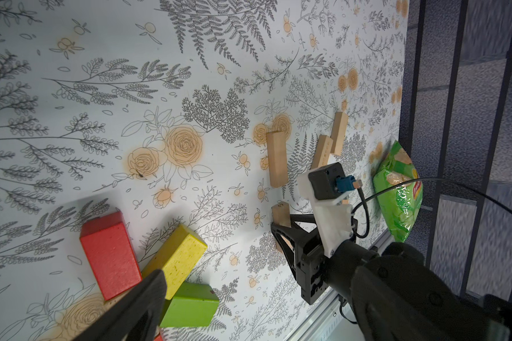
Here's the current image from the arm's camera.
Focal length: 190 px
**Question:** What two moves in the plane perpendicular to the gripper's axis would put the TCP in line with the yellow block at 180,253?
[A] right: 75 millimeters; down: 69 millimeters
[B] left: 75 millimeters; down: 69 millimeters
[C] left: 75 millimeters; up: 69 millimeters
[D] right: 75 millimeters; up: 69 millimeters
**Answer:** [B]

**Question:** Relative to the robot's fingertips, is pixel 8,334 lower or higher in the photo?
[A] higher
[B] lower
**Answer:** [B]

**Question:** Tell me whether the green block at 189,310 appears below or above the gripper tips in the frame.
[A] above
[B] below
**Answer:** [B]

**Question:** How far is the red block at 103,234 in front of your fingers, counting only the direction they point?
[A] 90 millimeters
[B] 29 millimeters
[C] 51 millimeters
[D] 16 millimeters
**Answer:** [C]

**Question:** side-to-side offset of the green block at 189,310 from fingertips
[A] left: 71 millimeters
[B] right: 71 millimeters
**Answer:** [A]

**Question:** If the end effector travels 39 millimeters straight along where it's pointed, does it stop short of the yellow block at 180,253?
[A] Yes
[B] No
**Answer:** [A]

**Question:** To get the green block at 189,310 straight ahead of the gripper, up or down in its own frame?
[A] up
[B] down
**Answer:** [B]

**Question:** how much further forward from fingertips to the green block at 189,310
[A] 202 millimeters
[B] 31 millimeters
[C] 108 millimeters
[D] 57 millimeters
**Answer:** [D]

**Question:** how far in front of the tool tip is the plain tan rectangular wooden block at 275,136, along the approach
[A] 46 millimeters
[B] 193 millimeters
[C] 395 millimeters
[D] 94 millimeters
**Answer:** [B]

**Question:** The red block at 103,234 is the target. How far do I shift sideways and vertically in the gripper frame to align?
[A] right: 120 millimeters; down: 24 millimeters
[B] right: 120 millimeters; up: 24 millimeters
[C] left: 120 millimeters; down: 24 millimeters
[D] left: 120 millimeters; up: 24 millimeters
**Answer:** [C]

